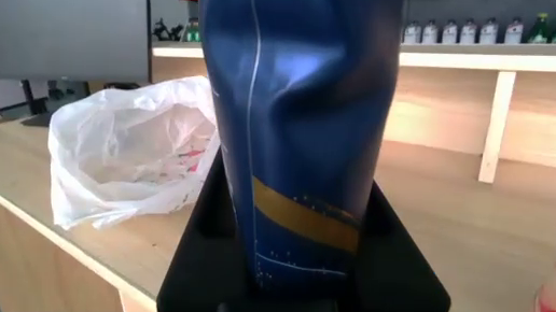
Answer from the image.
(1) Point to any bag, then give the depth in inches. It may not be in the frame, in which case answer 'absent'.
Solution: (129, 145), 23.7 in
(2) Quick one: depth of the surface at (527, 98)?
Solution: Looks like 20.5 in.
